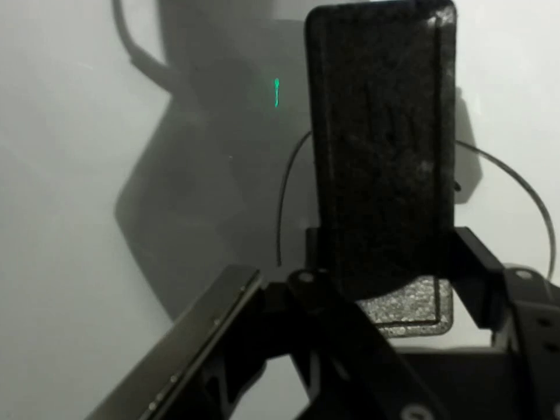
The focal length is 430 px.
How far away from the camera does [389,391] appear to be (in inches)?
2.86

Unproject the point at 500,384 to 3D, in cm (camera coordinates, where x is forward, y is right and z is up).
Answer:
(8.3, 4.5, -3.5)

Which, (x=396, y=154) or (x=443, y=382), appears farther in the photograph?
(x=396, y=154)

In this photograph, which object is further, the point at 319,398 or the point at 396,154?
the point at 396,154

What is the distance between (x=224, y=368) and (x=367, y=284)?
0.074 m

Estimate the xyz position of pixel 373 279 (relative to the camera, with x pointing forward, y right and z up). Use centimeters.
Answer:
(15.8, 3.5, -2.6)

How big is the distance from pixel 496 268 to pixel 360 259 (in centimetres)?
4.8

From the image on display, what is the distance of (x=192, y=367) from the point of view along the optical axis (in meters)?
0.088

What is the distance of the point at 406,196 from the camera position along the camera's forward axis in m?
0.150

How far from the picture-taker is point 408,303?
0.159 m

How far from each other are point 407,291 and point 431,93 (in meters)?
0.072

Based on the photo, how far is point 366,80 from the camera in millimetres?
142

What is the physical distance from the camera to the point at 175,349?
0.094 m

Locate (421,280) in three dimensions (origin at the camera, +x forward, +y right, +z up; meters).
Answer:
(0.157, 0.053, -0.027)

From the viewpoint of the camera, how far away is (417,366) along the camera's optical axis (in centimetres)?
8.9

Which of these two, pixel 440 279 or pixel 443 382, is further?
pixel 440 279

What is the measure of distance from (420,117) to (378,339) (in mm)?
85

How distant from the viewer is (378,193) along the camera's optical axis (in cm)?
15.1

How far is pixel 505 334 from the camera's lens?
0.331 ft

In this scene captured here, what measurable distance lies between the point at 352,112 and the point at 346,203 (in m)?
0.032
